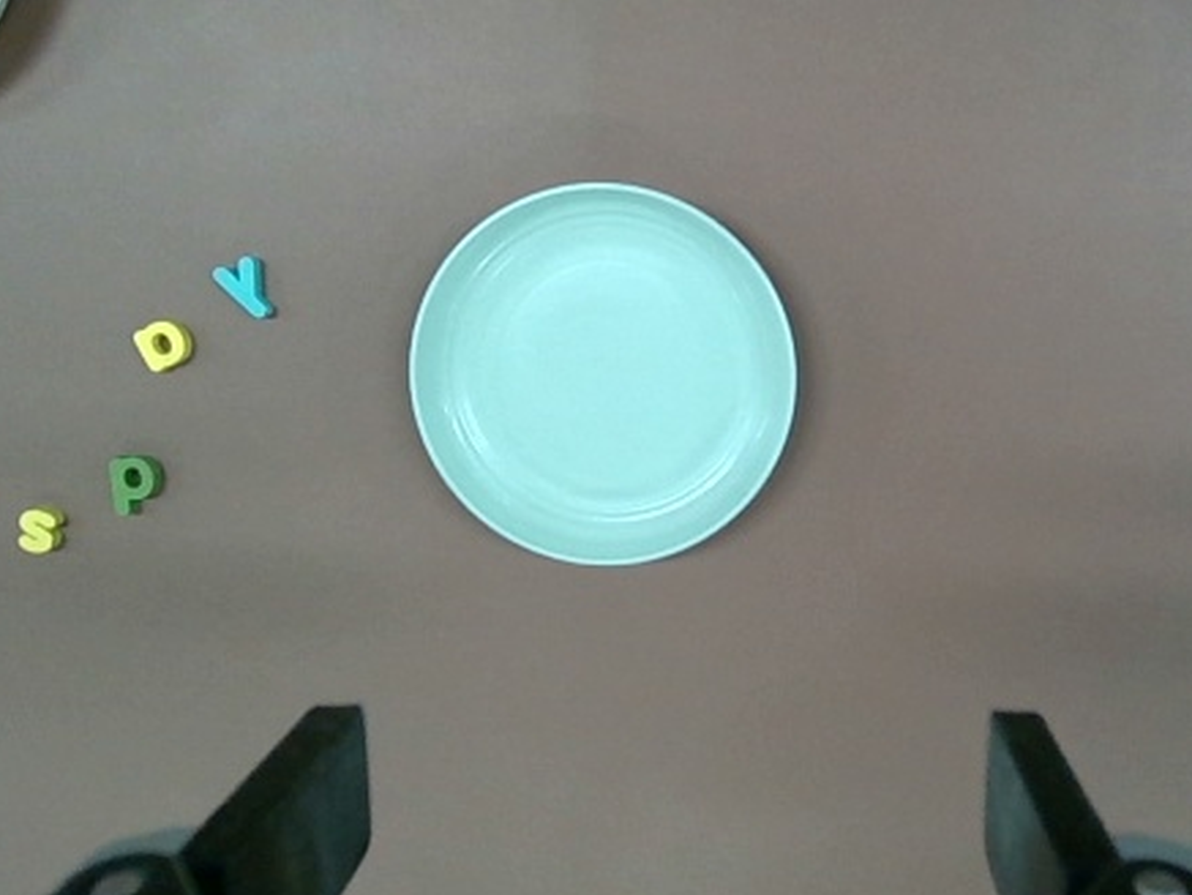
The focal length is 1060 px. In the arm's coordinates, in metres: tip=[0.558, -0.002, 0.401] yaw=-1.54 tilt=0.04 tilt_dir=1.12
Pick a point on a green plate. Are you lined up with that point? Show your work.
Green plate: at (606, 377)
Where the gripper would land: (754, 390)
Error right in the picture ≈ -0.079 m
Error up in the picture ≈ 0.006 m
Picture right, in the arm's axes = (cos(yaw), sin(yaw)) = (cos(-1.54), sin(-1.54)) = (0.031, -1.000)
Picture up, in the arm's axes = (-sin(yaw), cos(yaw)) = (1.000, 0.031)
Move = error right × picture right + error up × picture up = -0.079 × (0.031, -1.000) + 0.006 × (1.000, 0.031) = (0.004, 0.079) m
New position = tip + move = (0.558, -0.002) + (0.004, 0.079) = (0.562, 0.077) m
Distance to move = √(0.004² + 0.079²) = 0.079 m
Lined up (within 0.02 m)? 0.079 ≥ 0.02, so no
